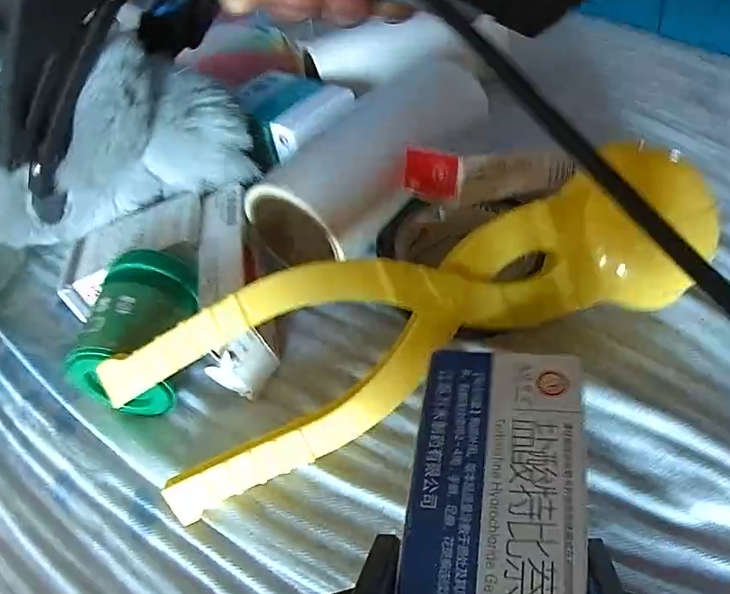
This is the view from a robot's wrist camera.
The actual distance between the spot at (336, 404) and the spot at (531, 577) is close to 71 mm.
The distance between the lens and the spot at (336, 404) is 139 mm.
The spot at (136, 583) appears at a camera distance of 130 mm.
The picture puts the spot at (468, 337) at a depth of 159 mm.
Between the spot at (158, 520) and the spot at (531, 577), the more distant from the lens is the spot at (158, 520).
In this image, the depth of the spot at (456, 474) is roughly 104 mm.
